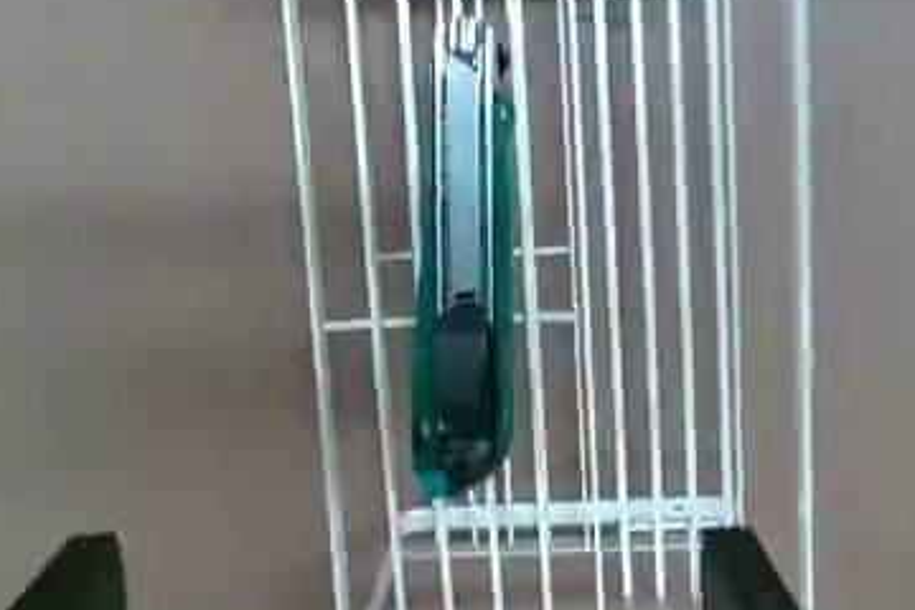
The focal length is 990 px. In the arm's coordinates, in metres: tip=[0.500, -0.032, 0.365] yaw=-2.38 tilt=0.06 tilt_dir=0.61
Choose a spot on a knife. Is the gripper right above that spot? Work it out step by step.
Knife: at (461, 275)
Where the gripper would land: (494, 263)
Error right in the image ≈ -0.013 m
Error up in the image ≈ -0.004 m
Image right, in the arm's axes = (cos(yaw), sin(yaw)) = (cos(-2.38), sin(-2.38)) = (-0.724, -0.690)
Image up, in the arm's axes = (-sin(yaw), cos(yaw)) = (0.690, -0.724)
Move = error right × image right + error up × image up = -0.013 × (-0.724, -0.690) + (-0.004) × (0.690, -0.724) = (0.007, 0.012) m
Goal = tip + move = (0.500, -0.032) + (0.007, 0.012) = (0.507, -0.020) m
Distance to move = √(0.007² + 0.012²) = 0.014 m
Lined up (within 0.02 m)? 0.014 < 0.02, so yes
